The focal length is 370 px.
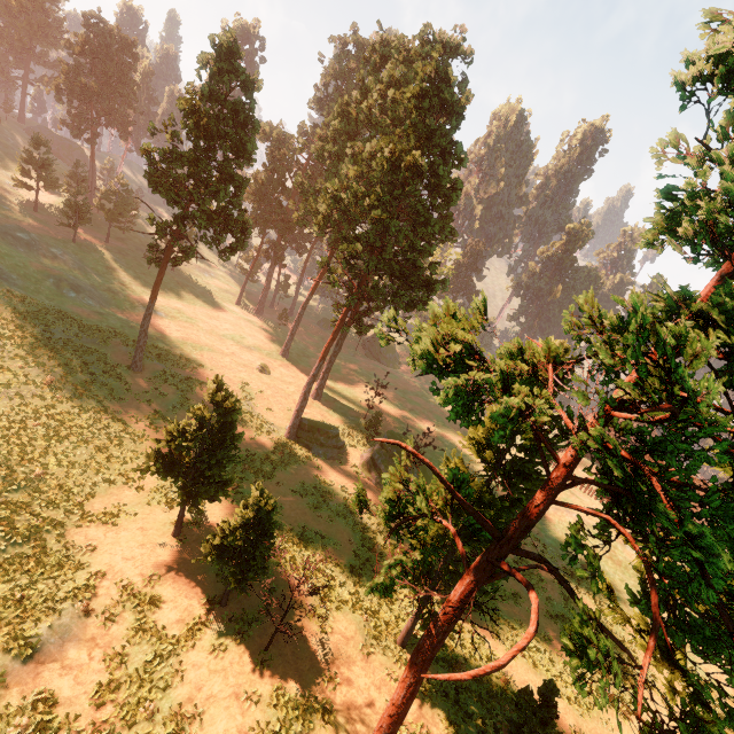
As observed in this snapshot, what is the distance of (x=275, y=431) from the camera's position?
32906 millimetres

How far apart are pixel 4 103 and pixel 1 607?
86939 millimetres

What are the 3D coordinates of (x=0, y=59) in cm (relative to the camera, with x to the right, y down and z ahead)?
(-6658, -5595, 6669)

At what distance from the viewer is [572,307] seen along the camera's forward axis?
7758mm

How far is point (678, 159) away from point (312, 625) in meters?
20.4

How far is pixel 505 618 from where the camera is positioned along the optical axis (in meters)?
23.7

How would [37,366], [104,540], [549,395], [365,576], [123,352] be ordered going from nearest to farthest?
[549,395] < [104,540] < [365,576] < [37,366] < [123,352]

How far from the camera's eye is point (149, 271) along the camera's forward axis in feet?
160

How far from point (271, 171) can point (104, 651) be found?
52797 millimetres

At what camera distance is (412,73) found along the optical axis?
30766mm

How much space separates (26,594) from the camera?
13.9 m

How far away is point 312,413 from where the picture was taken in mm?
39219

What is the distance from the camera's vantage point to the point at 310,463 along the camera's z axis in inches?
1209

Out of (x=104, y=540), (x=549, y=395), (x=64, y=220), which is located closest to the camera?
(x=549, y=395)

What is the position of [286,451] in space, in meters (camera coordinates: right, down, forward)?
(-6.52, 6.80, 29.61)

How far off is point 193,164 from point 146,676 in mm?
26447

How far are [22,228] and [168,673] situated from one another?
43568mm

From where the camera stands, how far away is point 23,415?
20.8m

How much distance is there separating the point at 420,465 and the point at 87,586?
964 inches

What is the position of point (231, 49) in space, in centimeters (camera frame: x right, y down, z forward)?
(-806, -1881, 2177)

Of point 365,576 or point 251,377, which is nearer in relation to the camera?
point 365,576

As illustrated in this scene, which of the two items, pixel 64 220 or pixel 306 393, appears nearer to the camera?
pixel 306 393

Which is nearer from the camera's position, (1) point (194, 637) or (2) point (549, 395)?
(2) point (549, 395)
